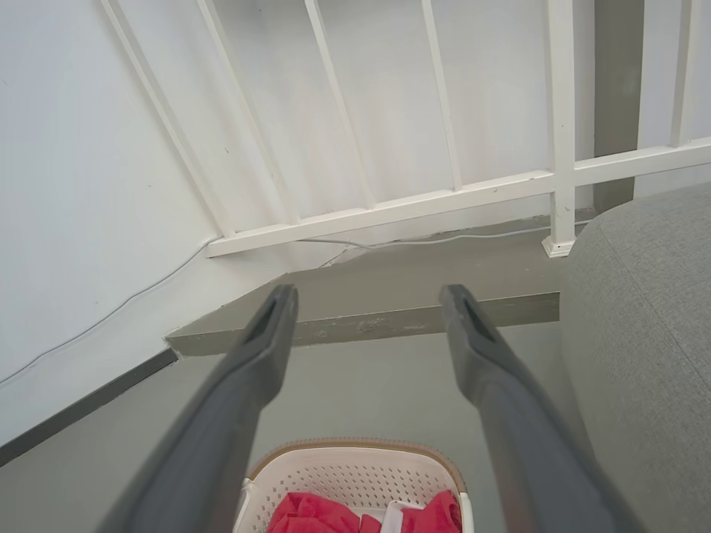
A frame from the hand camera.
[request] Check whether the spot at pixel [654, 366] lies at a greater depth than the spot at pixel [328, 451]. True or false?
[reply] False
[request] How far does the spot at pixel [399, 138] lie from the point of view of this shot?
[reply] 0.946 meters
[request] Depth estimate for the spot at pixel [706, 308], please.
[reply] 0.257 meters
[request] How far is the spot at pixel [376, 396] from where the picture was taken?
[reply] 0.686 meters
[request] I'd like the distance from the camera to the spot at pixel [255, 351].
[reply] 0.082 meters
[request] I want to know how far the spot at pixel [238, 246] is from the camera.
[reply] 0.922 meters
